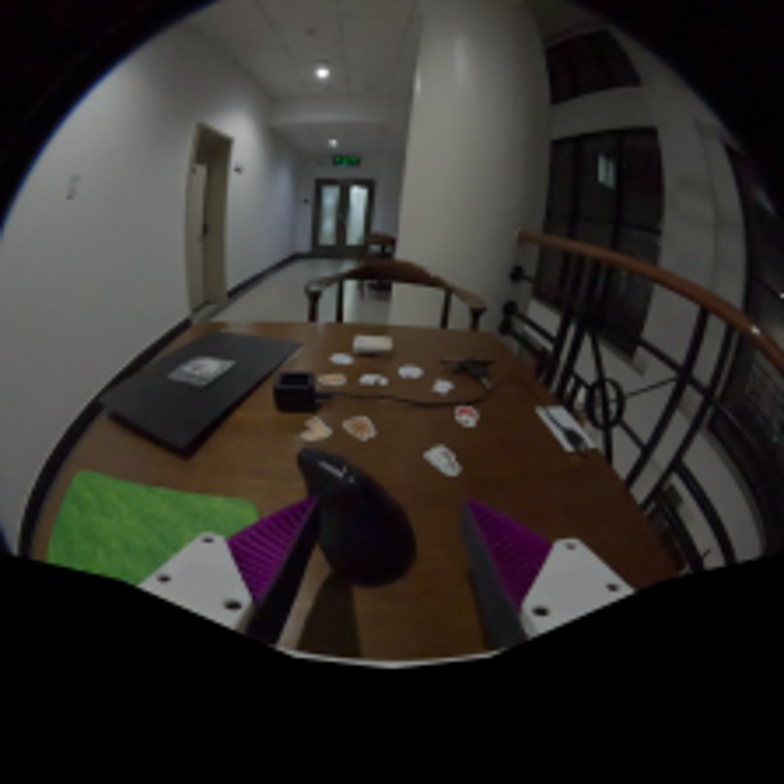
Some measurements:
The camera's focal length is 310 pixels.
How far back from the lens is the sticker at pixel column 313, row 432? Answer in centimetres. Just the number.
33.1
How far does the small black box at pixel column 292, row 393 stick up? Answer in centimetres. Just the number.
3.1
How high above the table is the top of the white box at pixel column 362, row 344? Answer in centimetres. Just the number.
1.9
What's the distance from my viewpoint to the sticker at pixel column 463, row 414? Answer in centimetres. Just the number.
39.0
